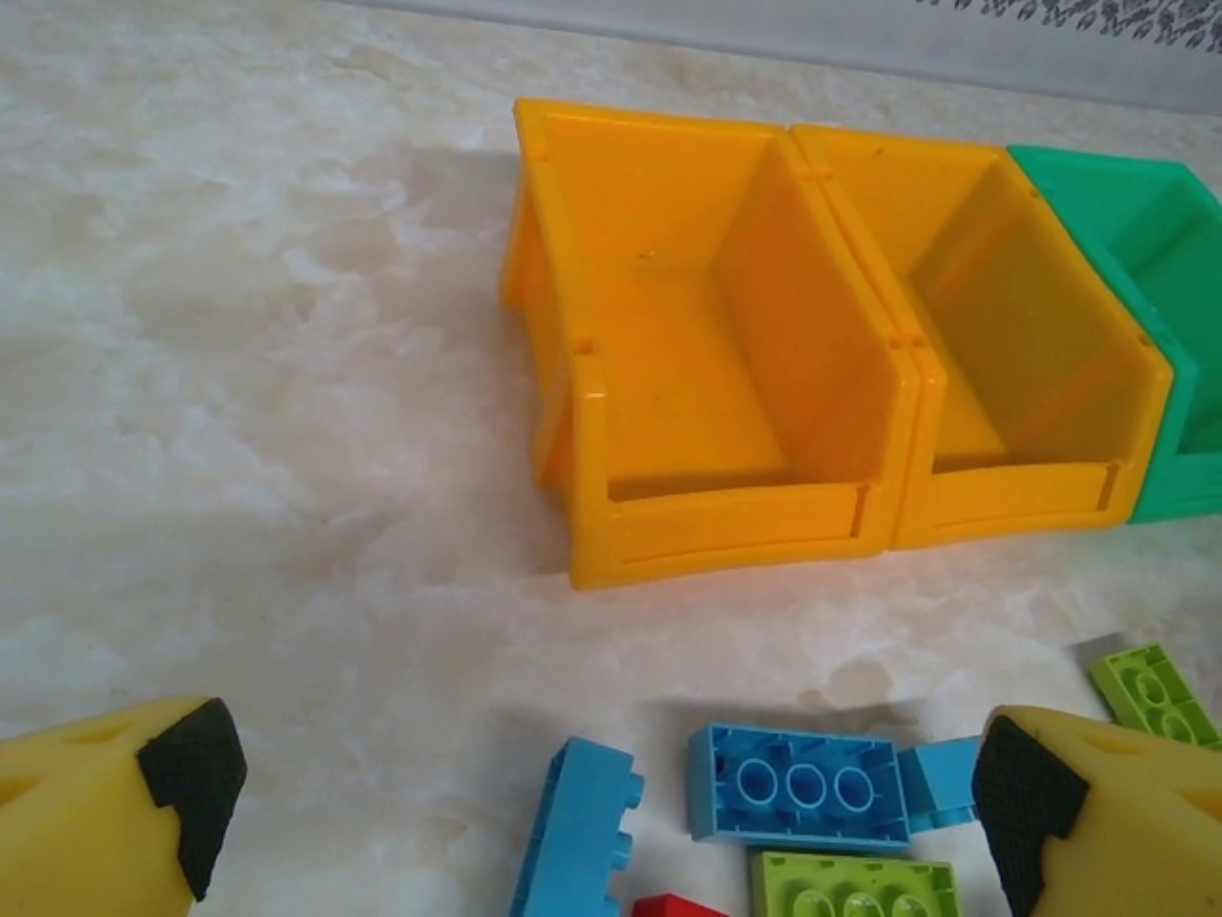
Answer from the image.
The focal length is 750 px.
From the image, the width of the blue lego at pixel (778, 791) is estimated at 3.4 cm.
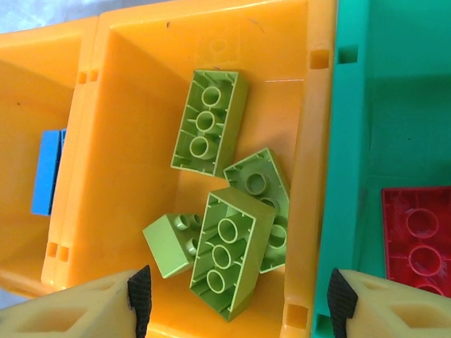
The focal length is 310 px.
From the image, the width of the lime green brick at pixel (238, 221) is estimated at 3.5 cm.
